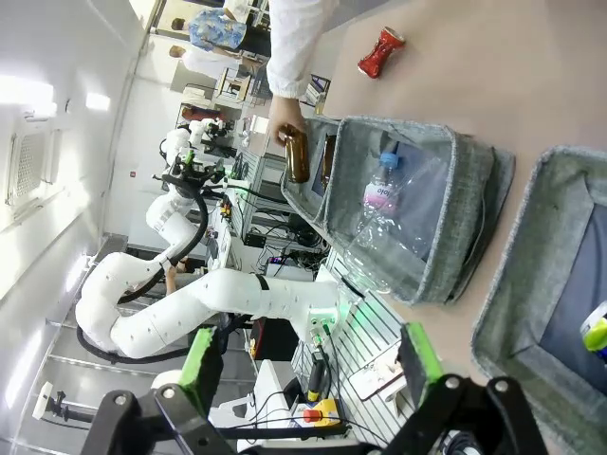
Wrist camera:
1. If I'm looking through this camera, how far away is the shiny red crushed can at (379, 52)? Round it.
0.6 m
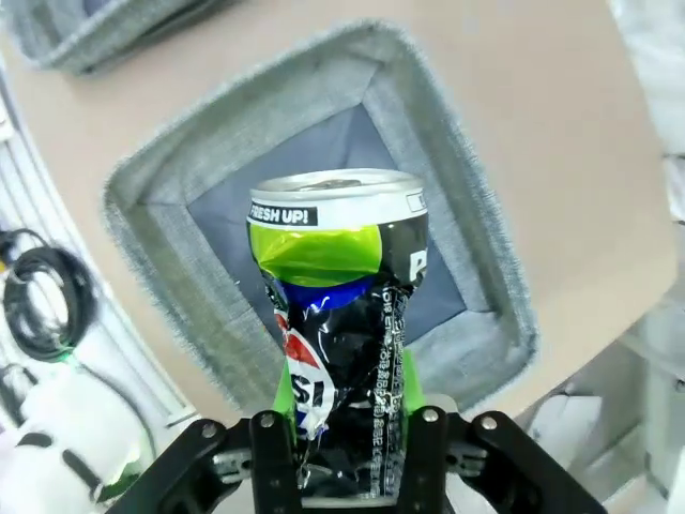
2. If I'm looking through this camera, how far away is the black can at (336, 310)? Round it.
0.1 m
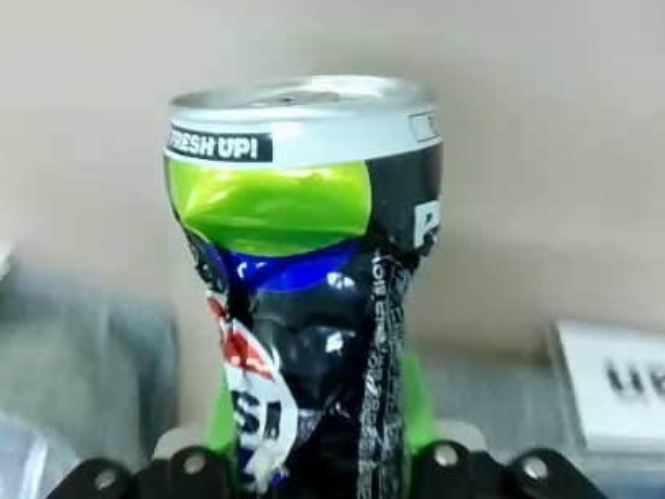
3. If I'm looking through this camera, how far away is the black can at (304, 311)? Round it.
0.1 m
